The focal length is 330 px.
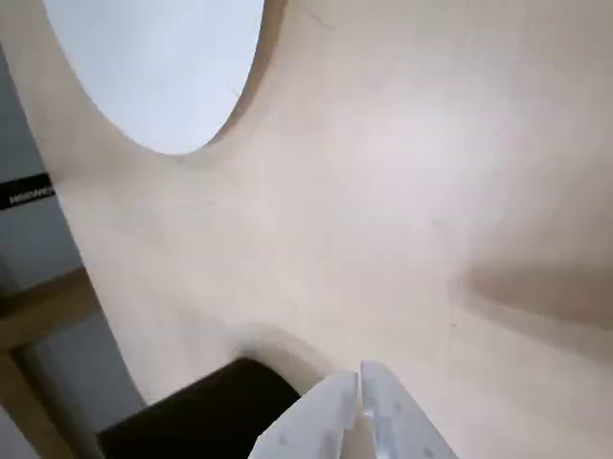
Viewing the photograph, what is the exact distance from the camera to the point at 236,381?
176 millimetres
